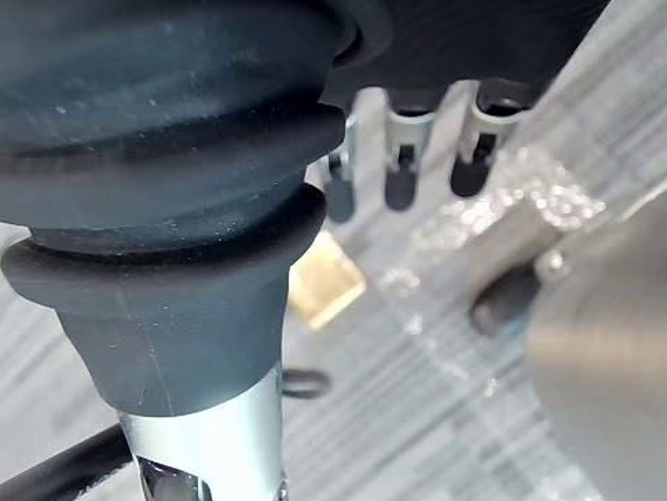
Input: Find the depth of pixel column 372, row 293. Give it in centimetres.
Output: I'd estimate 60.1 centimetres.
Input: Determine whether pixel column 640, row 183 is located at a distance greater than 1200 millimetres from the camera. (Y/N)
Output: N
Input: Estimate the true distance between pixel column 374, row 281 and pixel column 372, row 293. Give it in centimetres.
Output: About 1.8 centimetres, straight-line.
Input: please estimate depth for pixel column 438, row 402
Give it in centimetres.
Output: Maybe 57.9 centimetres.
